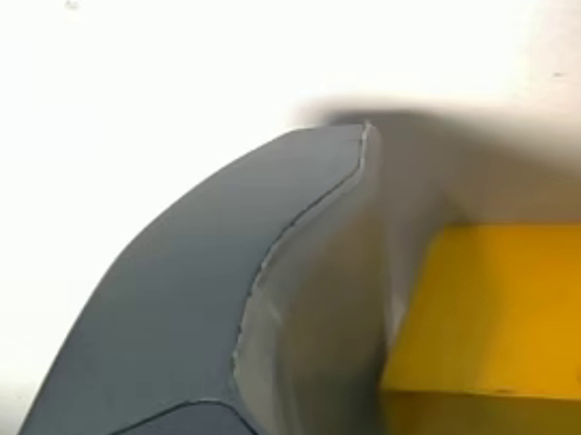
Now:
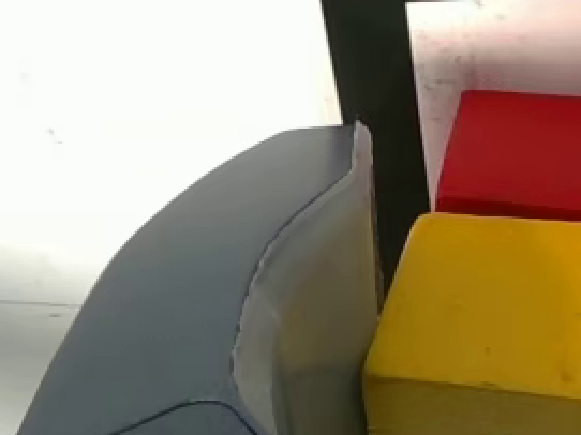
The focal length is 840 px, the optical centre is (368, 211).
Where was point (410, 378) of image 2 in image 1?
moved
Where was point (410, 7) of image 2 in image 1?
out of view
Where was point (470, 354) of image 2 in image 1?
moved
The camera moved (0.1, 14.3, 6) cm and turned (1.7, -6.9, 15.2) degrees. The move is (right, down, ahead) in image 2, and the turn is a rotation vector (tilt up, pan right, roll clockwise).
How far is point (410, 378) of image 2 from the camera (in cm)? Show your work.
In image 1: it moved, so can't triangulate
Depth by eye ≈ 11.3 cm
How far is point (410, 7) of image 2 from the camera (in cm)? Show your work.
In image 1: out of view, so can't triangulate
Depth by eye ≈ 17.1 cm
